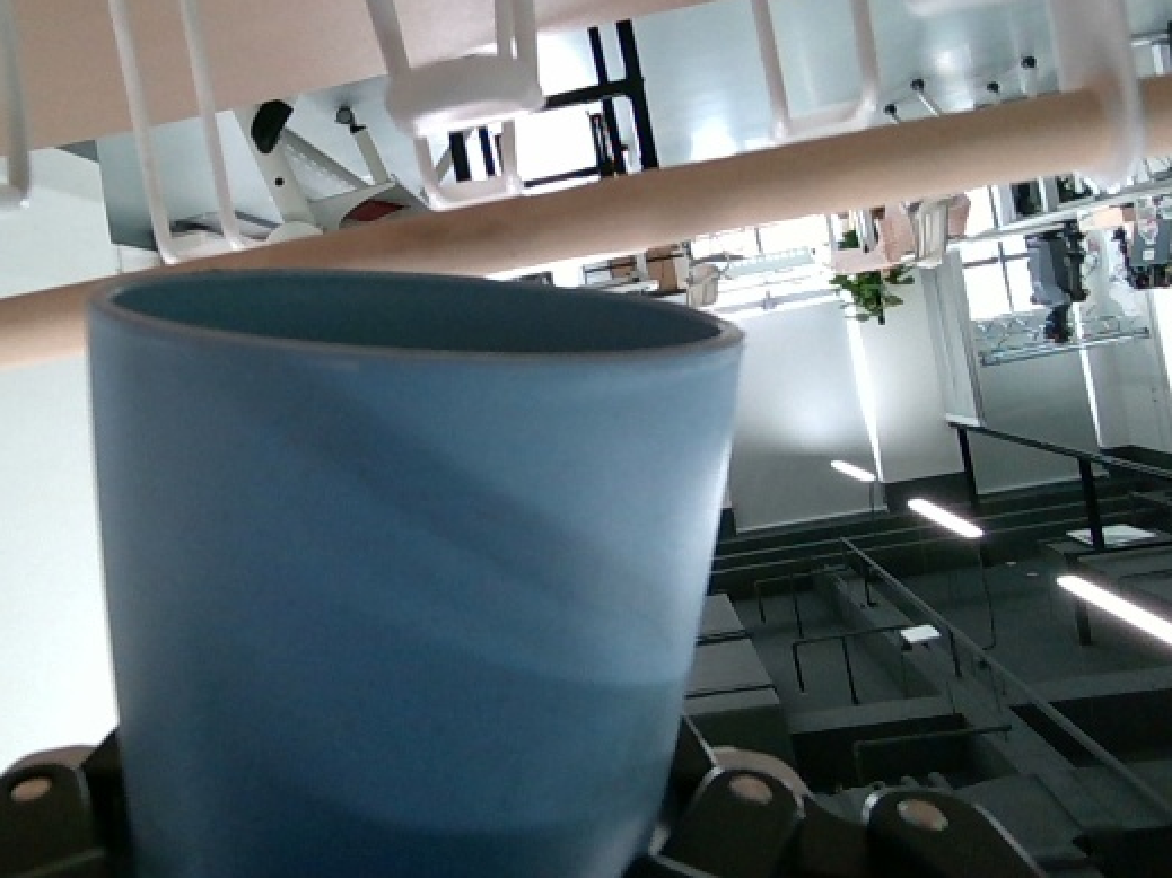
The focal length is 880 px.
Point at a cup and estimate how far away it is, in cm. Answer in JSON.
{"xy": [414, 576], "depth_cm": 7.5}
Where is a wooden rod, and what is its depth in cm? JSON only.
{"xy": [491, 238], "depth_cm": 15.0}
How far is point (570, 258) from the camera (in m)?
0.15
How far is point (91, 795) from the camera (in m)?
0.11
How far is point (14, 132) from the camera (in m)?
0.14
